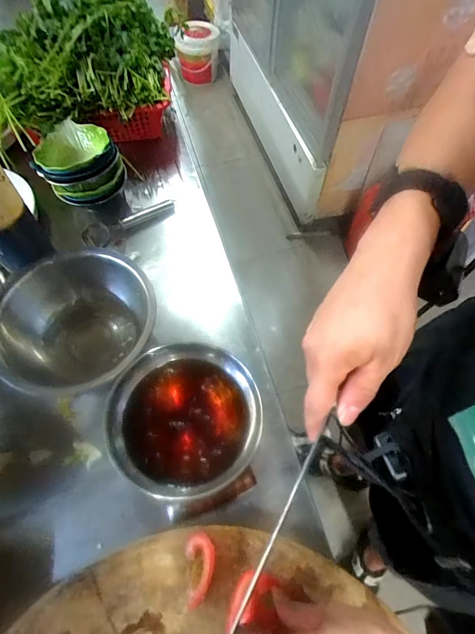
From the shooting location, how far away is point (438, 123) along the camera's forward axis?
0.312 metres

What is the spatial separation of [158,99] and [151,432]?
57.0 centimetres

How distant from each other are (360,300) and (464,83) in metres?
0.212

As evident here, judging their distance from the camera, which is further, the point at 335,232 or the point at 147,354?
the point at 335,232

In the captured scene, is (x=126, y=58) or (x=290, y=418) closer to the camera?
(x=126, y=58)

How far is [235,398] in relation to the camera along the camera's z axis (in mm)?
456

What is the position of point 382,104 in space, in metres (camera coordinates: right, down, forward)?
(0.491, -0.721, 1.260)

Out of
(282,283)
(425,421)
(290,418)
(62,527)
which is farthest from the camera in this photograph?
(282,283)

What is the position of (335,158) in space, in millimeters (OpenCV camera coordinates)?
(367, -593, 1390)

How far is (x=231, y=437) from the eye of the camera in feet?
1.436

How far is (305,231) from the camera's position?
1650 millimetres

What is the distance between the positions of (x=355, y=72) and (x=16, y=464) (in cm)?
133.4

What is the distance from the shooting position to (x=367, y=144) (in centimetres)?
136.5

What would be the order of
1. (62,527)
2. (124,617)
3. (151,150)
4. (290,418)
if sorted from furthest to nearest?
(290,418) > (151,150) > (62,527) > (124,617)

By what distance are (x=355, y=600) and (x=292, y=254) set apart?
4.583ft

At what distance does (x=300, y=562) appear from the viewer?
35.7cm

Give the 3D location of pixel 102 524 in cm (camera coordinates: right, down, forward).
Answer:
(-16.0, 24.6, 44.1)

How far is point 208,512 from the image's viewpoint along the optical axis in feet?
1.453

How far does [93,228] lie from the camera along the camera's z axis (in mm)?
634

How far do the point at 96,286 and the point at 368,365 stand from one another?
16.87 inches

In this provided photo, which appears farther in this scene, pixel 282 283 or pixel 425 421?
pixel 282 283

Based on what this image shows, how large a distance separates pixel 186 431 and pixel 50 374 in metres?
0.216

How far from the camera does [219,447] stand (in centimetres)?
43.2
